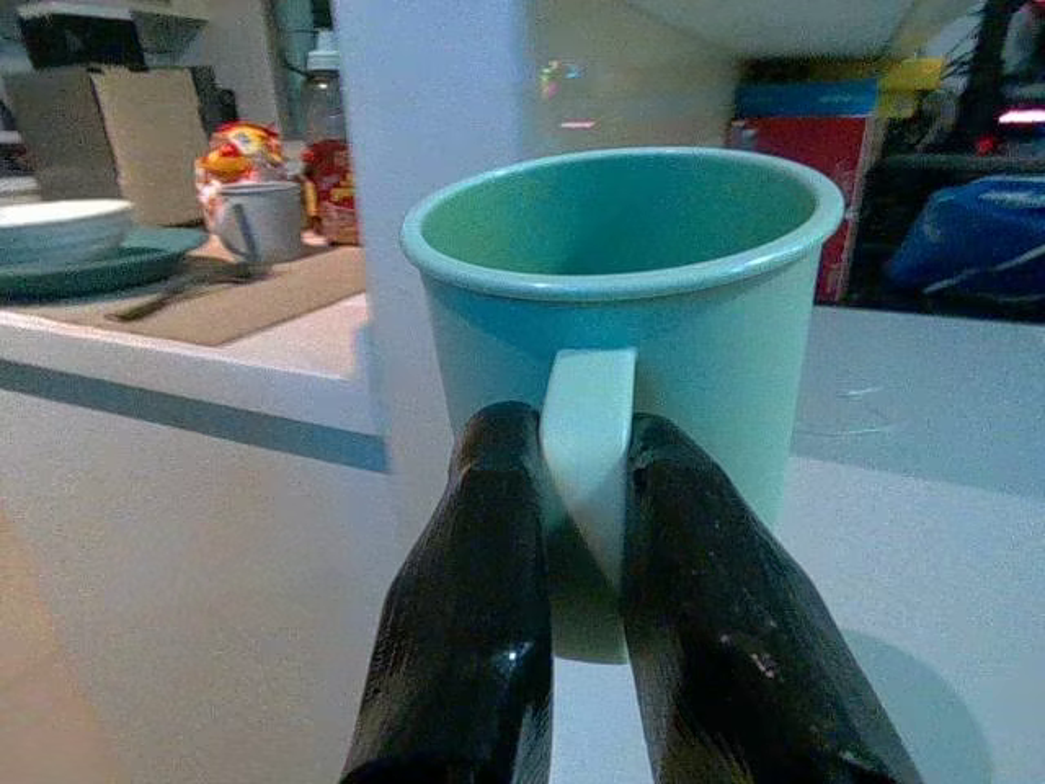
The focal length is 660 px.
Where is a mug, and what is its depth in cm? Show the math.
Location: (258, 213)
Endpoints: (214, 222), (299, 222)
Apparent size = 299 - 214 = 85 px
Actual size ~ 8.6 cm
Depth = focal length * actual size / apparent size = 660 * 8.6 / 85 = 66.8 cm
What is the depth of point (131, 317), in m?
0.518
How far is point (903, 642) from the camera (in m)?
0.270
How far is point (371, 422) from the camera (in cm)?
39.6
